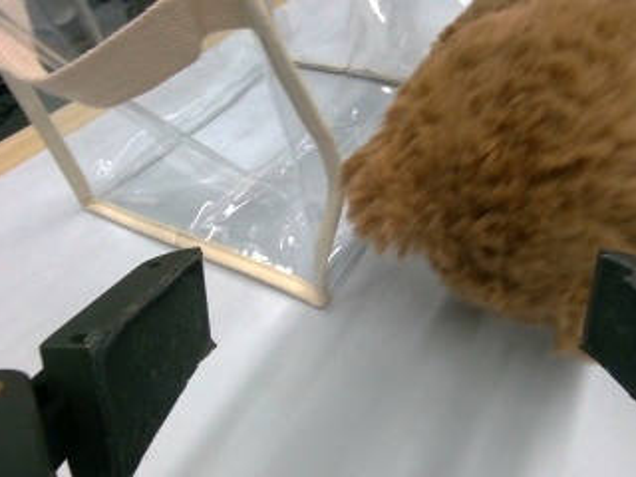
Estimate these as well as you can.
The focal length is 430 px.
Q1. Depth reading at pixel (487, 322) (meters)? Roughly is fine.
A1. roughly 0.23 m

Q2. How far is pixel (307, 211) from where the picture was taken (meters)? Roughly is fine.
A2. roughly 0.30 m

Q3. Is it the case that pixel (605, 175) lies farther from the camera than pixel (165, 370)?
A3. yep

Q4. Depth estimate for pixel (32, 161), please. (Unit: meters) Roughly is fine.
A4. roughly 0.38 m

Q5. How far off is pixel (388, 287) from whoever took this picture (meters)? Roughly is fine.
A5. roughly 0.25 m

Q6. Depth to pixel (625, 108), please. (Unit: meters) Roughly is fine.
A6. roughly 0.14 m

